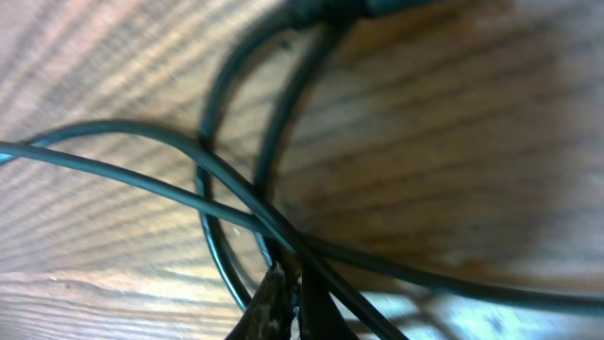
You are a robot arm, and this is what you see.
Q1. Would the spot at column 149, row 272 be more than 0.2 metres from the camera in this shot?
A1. No

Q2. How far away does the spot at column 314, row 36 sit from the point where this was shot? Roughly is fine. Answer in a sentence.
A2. The camera sees the spot at column 314, row 36 at a depth of 0.07 metres.

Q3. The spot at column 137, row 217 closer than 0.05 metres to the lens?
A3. No

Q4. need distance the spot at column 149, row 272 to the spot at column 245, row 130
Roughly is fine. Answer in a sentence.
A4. The segment joining the spot at column 149, row 272 and the spot at column 245, row 130 has a length of 0.08 metres.

